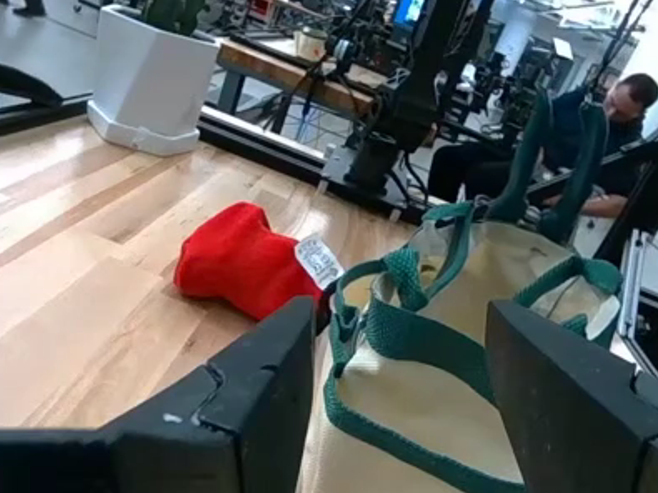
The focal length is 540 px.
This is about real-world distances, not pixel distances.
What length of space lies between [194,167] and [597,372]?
2.076 feet

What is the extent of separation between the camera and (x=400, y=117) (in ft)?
2.304

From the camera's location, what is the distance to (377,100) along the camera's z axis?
708 millimetres

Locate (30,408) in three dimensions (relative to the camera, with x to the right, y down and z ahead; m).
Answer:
(-0.153, 0.083, 0.283)

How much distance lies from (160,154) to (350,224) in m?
0.245

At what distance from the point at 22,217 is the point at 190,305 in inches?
6.13

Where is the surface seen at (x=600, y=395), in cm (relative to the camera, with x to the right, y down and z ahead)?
(3.4, 1.9, 6.6)

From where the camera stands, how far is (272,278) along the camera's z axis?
0.393 meters

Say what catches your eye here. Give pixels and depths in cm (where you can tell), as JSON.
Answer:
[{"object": "red glove", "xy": [240, 258], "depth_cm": 40.2}, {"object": "small white tag", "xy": [315, 260], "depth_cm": 39.0}, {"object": "gardening bag", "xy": [485, 383]}]

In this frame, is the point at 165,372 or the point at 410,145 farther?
the point at 410,145

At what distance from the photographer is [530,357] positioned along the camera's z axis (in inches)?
3.27

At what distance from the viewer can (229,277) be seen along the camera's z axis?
400mm

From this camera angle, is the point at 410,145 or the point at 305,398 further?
the point at 410,145

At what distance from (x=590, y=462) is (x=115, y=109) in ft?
2.141

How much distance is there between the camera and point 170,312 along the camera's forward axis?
1.295 feet

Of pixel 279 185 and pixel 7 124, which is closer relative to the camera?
pixel 7 124

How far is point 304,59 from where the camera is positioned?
1940 mm

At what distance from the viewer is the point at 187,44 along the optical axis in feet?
1.970
